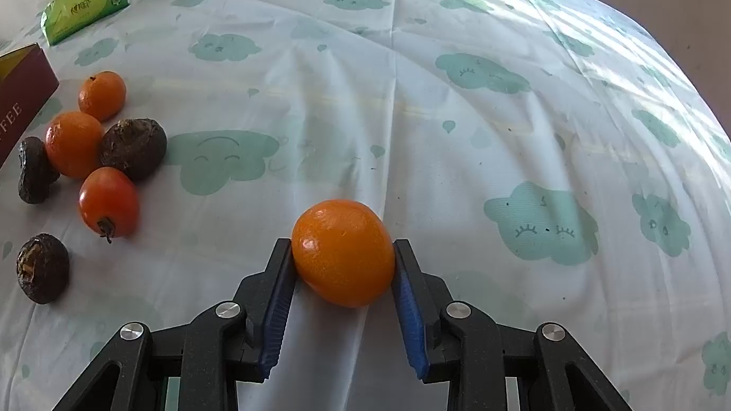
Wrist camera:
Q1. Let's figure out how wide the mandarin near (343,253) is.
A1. 1.3 inches

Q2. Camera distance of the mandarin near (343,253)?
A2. 4.0 inches

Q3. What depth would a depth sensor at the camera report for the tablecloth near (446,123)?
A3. 7.0 inches

